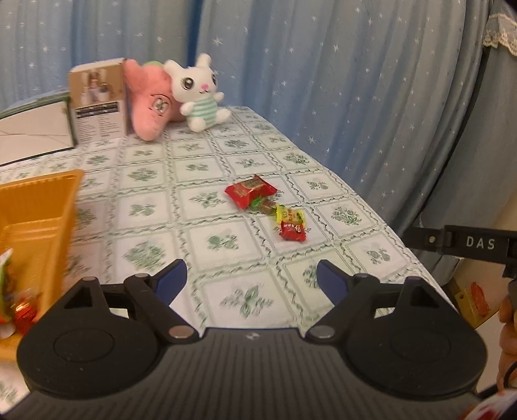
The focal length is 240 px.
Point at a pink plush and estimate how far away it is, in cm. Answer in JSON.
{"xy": [155, 107], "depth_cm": 50.2}
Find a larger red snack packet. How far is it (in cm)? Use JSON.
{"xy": [243, 193], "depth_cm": 35.7}
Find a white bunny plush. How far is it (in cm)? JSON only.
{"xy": [194, 85], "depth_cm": 48.8}
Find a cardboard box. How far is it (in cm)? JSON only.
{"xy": [97, 91], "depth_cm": 41.8}
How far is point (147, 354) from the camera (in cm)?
4.8
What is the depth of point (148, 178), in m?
0.388
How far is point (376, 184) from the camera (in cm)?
110.1
